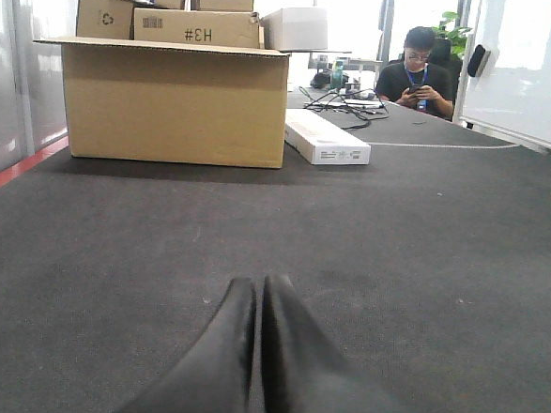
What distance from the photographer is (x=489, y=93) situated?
1.65 m

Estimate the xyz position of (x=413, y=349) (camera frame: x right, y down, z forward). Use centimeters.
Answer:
(12.4, 12.9, 43.0)

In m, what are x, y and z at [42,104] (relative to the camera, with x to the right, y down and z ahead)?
(-0.553, -0.243, 1.090)

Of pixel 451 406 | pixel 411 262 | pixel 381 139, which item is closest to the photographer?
pixel 451 406

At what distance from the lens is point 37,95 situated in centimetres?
105.8

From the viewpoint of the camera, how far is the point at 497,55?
161.1 cm

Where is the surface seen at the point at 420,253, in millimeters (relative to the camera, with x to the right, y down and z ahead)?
(194, 63, 631)

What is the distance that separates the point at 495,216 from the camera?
803 millimetres

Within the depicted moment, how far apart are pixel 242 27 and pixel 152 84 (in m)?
0.21

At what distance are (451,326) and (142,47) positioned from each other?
27.41 inches

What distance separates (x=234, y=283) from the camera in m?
0.11

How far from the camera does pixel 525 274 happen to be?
0.59 metres

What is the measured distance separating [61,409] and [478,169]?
1031mm

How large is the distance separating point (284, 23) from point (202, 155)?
0.32 meters

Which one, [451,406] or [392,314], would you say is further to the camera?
[392,314]

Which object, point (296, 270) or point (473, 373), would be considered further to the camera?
point (296, 270)

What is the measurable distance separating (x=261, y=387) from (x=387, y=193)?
23.00 inches

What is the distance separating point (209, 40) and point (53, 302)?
2.114 ft

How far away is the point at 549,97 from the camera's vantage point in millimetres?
1346

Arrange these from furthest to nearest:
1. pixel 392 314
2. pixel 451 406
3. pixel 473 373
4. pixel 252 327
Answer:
1. pixel 392 314
2. pixel 473 373
3. pixel 451 406
4. pixel 252 327

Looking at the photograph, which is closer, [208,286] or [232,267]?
[208,286]

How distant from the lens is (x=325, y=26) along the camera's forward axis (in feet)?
2.83

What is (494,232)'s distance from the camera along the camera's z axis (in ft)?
2.38
